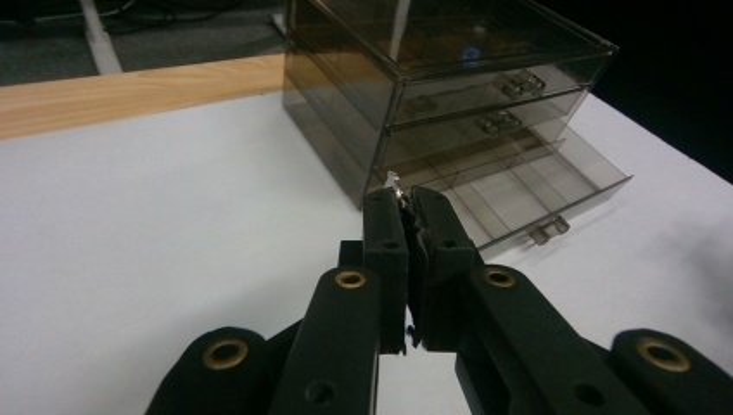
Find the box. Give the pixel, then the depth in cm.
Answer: (433,78), 21 cm
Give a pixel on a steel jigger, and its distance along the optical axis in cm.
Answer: can't see any steel jigger
